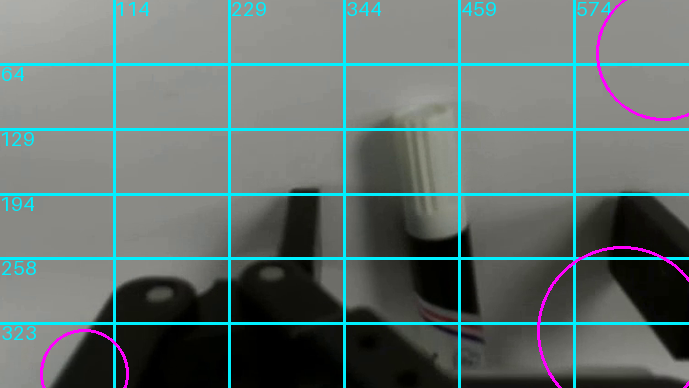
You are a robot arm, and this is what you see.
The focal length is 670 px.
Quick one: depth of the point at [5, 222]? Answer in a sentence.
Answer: The distance from the camera to the point at [5, 222] is 17.2 cm.
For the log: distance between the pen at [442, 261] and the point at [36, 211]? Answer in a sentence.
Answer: The pen at [442, 261] and the point at [36, 211] are 10.1 cm apart.
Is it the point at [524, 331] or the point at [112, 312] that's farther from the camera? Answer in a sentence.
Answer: In this photo, of the point at [524, 331] and the point at [112, 312], the more distant one is the point at [524, 331].
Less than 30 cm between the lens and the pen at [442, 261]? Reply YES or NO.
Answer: YES
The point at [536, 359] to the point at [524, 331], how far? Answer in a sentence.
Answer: The Euclidean distance from the point at [536, 359] to the point at [524, 331] measures 1.0 cm.
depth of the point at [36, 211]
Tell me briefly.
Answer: The point at [36, 211] sits 17.0 cm from the camera.
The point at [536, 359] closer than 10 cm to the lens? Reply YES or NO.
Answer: NO
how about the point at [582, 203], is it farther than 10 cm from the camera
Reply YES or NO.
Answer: YES
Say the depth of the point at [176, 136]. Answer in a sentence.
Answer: The range from the camera to the point at [176, 136] is 16.2 cm.
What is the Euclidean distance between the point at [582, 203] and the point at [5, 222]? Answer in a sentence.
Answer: The point at [5, 222] lies at a distance from the point at [582, 203] of about 14.4 cm.
